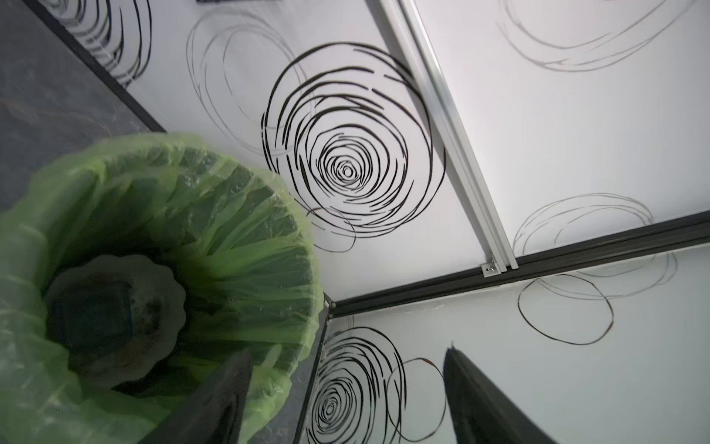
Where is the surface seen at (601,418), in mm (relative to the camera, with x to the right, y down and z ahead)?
(308, 223, 301)

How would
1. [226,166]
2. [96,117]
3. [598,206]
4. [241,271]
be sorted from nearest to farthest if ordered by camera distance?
[226,166], [241,271], [96,117], [598,206]

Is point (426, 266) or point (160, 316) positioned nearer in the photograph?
point (160, 316)

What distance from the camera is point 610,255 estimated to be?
0.402 m

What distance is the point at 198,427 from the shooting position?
65 millimetres

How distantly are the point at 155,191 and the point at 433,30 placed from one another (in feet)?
1.108

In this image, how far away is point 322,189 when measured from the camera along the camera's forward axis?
1.565 ft

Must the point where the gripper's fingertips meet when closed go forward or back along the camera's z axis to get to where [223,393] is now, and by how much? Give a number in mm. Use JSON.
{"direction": "back", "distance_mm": 19}

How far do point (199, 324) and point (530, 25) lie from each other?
511 mm

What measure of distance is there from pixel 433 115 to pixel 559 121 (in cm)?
16.7

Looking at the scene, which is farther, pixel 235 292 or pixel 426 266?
pixel 426 266

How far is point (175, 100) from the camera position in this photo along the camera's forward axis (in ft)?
1.392

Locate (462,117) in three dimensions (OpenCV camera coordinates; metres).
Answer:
(0.161, -0.135, 0.346)

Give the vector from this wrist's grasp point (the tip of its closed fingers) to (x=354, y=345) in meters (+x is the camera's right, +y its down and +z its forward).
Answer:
(0.014, 0.225, 0.498)

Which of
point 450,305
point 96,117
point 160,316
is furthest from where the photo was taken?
point 450,305

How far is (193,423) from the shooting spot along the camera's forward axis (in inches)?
2.48

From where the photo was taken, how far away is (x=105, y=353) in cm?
27.9

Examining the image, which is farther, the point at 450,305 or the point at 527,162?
the point at 450,305

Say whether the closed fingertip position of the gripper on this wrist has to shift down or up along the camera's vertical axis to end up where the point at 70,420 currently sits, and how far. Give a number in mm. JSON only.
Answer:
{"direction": "down", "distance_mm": 29}

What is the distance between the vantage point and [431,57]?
0.292 m

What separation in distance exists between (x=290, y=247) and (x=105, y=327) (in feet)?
0.771

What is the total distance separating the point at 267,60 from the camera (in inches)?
14.20

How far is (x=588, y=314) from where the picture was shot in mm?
377

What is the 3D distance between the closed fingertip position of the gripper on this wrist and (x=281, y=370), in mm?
138

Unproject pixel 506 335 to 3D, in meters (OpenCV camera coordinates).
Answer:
(0.269, 0.181, 0.420)

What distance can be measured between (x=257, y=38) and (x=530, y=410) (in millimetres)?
612

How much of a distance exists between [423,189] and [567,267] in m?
0.281
